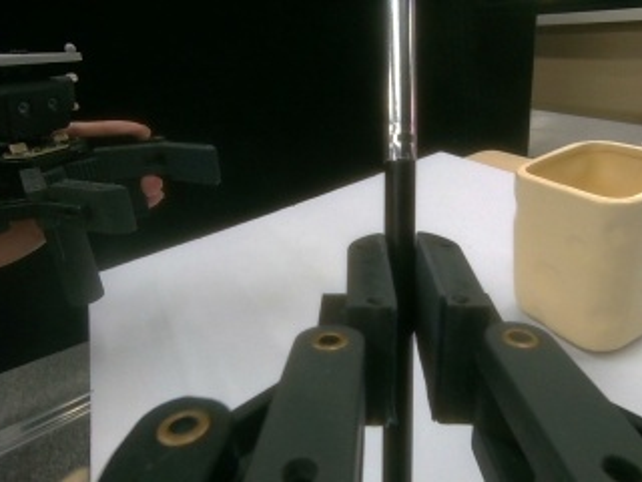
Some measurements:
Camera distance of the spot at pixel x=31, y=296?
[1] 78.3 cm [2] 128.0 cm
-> [2]
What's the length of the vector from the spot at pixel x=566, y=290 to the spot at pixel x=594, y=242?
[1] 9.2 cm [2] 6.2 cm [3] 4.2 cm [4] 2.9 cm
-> [3]
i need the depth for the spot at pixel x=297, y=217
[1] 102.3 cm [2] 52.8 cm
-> [2]
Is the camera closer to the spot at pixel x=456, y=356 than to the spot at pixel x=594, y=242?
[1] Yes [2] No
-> [1]
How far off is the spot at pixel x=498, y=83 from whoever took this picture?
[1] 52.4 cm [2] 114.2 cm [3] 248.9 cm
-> [2]
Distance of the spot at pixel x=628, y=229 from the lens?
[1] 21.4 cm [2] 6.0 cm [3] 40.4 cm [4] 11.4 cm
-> [1]
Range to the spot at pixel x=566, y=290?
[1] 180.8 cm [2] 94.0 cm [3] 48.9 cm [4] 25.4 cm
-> [4]
